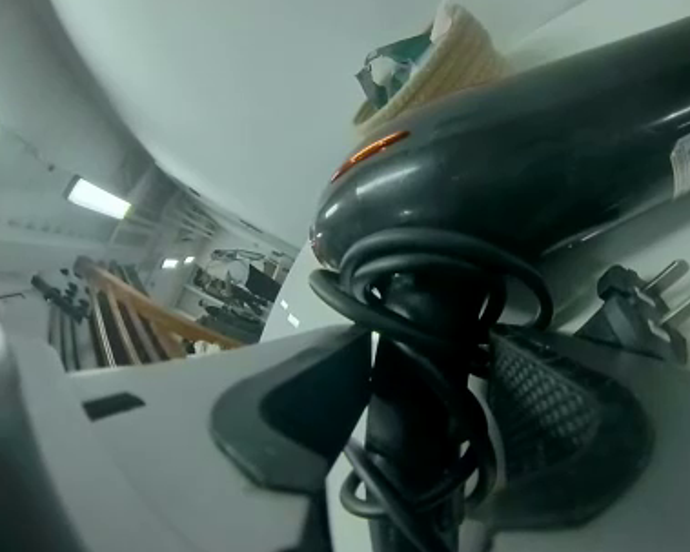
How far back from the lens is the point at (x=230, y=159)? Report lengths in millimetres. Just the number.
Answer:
1014
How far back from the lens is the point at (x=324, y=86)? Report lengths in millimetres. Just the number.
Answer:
411
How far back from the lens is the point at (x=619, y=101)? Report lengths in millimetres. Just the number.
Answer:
43
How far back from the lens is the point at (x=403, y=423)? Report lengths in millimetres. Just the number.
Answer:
97
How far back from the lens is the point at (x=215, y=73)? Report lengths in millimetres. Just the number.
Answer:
527
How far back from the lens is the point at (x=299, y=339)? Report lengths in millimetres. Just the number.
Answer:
90
